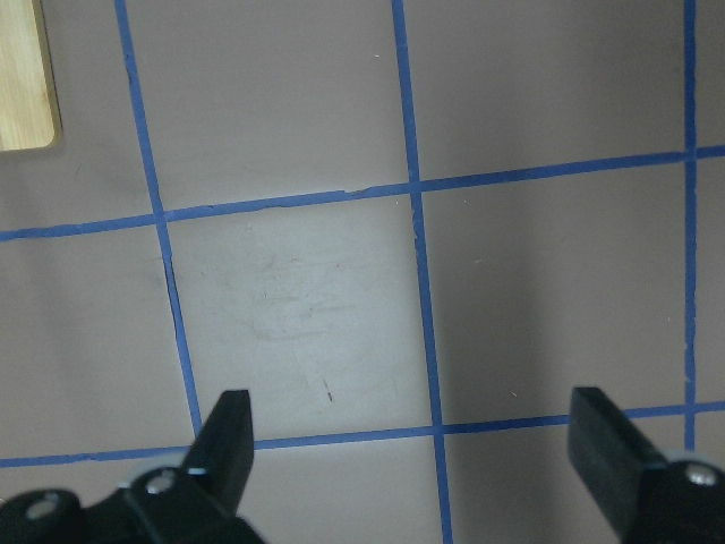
Depth reading at point 195,320? Answer in mm. Reply in plain English. -> Point 195,320 is at a depth of 512 mm.
Depth reading at point 116,512? Answer in mm. Reply in plain English. -> Point 116,512 is at a depth of 96 mm.
Depth reading at point 131,160? Answer in mm. Reply in plain English. -> Point 131,160 is at a depth of 485 mm.
Depth reading at point 112,61? Answer in mm. Reply in plain English. -> Point 112,61 is at a depth of 468 mm.
Depth reading at point 351,262? Answer in mm. Reply in plain English. -> Point 351,262 is at a depth of 493 mm.
Depth reading at point 470,507? Answer in mm. Reply in plain English. -> Point 470,507 is at a depth of 537 mm.
How far off is point 470,507 from point 116,512? Answer in mm. Reply in plain English. -> Straight-line distance, point 116,512 to point 470,507: 504 mm.
